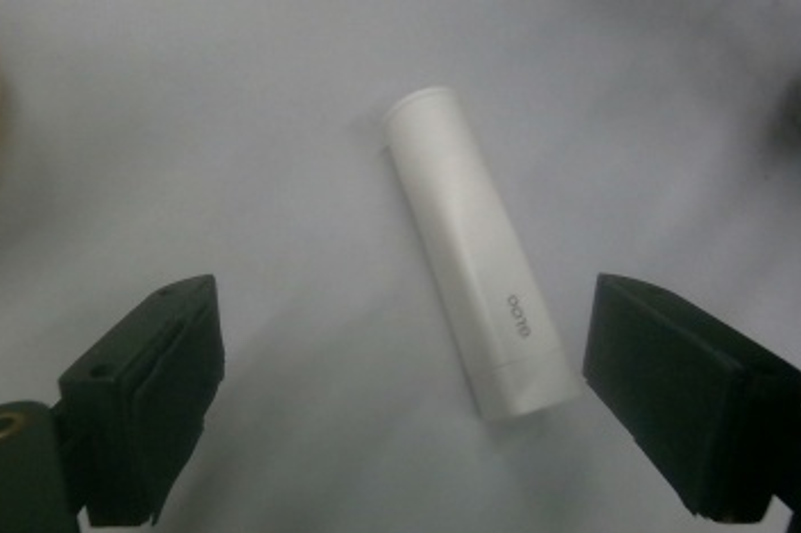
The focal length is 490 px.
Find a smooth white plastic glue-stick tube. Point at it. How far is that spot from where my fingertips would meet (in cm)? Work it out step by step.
Where the fingertips would meet: at (398, 305), depth ~ 11.4 cm
Smooth white plastic glue-stick tube: at (520, 375), depth ~ 11.4 cm
Ahead = object depth - fingertip depth = 11.4 - 11.4 = 0.0 cm
Right of the fingertips ~ 2.8 cm
Down from the fingertips ~ 1.6 cm
Straight-line distance = sqrt(ahead**2 + right**2 + down**2) = sqrt(0.0**2 + 2.8**2 + 1.6**2) = 3.2 cm
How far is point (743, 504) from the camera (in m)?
0.068
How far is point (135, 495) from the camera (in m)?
0.065
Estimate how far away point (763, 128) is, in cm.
19.0
